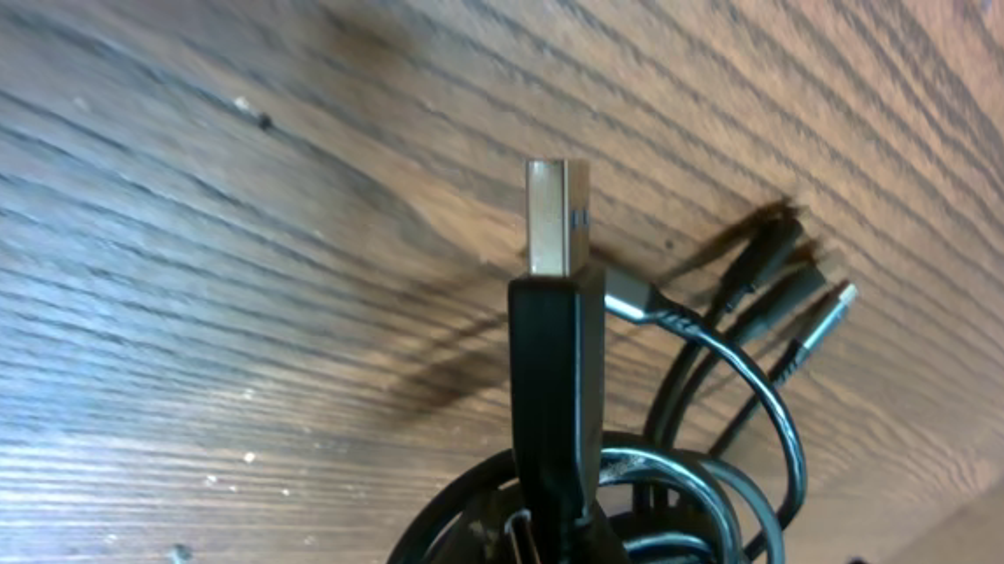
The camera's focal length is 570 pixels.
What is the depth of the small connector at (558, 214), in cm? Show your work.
Real size ≈ 1.5 cm
Endpoints: (558, 160), (558, 275)
Apparent size = 275 − 160 = 115 px
Depth = focal length × real size / apparent size = 570 × 1.5 / 115 = 7.4 cm
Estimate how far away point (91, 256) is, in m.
0.09
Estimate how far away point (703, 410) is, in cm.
22.0
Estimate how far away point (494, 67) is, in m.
0.10
